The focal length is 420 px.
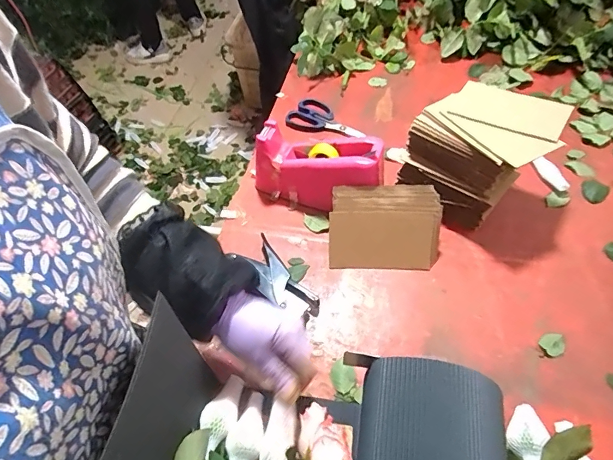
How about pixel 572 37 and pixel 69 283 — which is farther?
pixel 572 37

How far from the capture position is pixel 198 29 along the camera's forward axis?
7.893 ft

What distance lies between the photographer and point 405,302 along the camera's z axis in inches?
21.79

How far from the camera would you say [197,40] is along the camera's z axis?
7.838 feet

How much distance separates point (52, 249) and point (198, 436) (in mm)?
217

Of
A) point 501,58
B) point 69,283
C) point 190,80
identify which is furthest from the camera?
point 190,80

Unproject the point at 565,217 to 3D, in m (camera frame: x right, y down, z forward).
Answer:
(0.375, -0.016, 0.635)

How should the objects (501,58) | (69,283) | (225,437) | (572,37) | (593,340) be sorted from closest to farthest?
(69,283) < (225,437) < (593,340) < (572,37) < (501,58)

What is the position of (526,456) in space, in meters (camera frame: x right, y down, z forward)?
(0.207, 0.215, 0.392)

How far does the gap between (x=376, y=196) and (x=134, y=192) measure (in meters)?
0.317

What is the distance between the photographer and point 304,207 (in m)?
0.656

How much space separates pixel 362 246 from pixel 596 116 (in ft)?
1.592

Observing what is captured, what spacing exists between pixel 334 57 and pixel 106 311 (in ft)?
2.425

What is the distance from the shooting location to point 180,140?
6.185ft

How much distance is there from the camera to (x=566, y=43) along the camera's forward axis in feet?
2.661

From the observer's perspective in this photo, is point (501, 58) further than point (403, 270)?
Yes

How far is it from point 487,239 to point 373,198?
0.174 meters

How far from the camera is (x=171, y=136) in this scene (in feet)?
6.256

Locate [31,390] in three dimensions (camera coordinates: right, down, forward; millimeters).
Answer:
(-138, 81, 198)

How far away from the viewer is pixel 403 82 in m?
0.858

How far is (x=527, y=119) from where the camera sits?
56.4 centimetres

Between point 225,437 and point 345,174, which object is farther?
point 345,174

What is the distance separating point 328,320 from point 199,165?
1.399 metres
